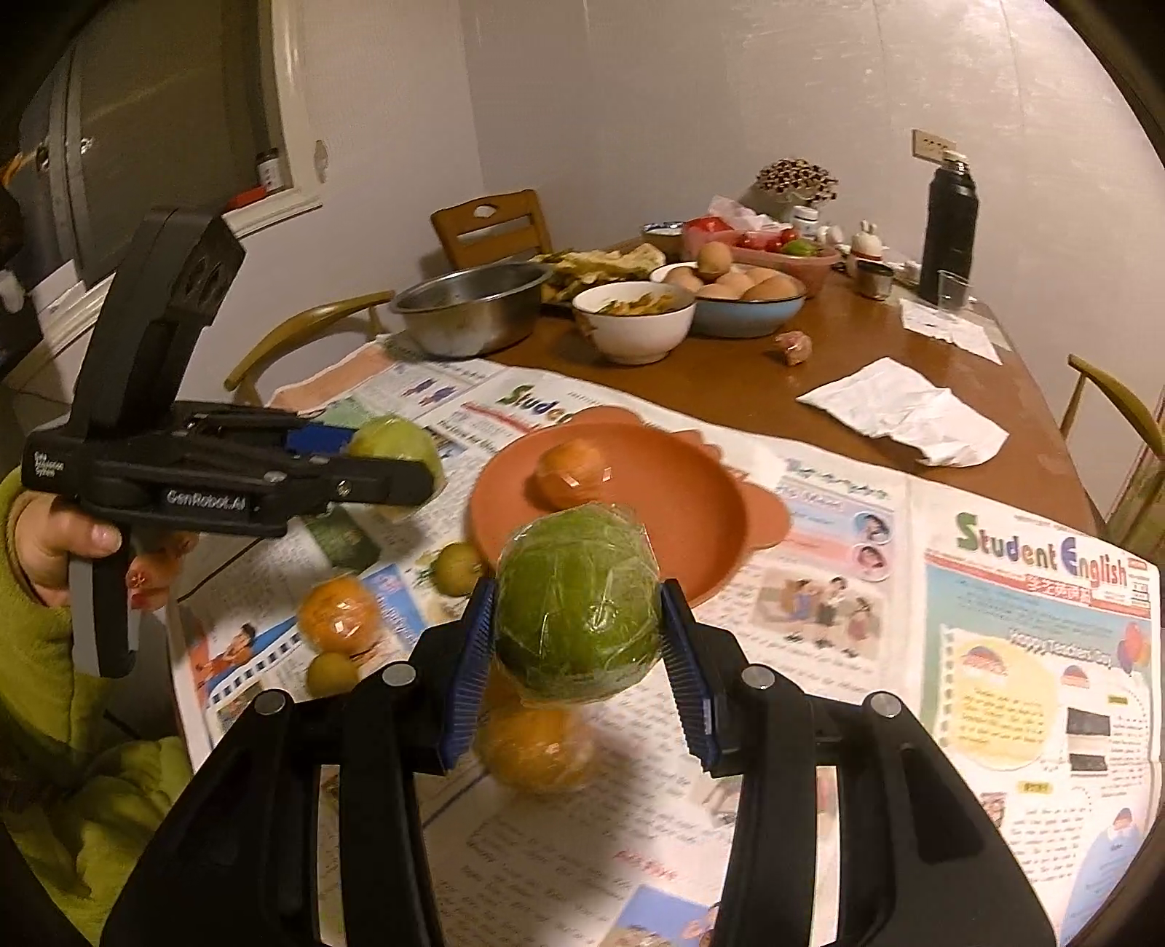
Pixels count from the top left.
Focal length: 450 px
Would the green fruit at (576, 616) lead if the green fruit at (576, 616) and the tomato at (710, 225) got reeled in toward the camera together?
(1) yes
(2) no
(1) yes
If the photo were flipped upside down, which of the green fruit at (576, 616) or the tomato at (710, 225) would end up nearer the top edge?
(1) the green fruit
(2) the tomato
(1) the green fruit
Measuring in pixels up from the bottom edge of the photo, is the tomato at (710, 225) at a greater height than the green fruit at (576, 616)?
(1) yes
(2) no
(1) yes
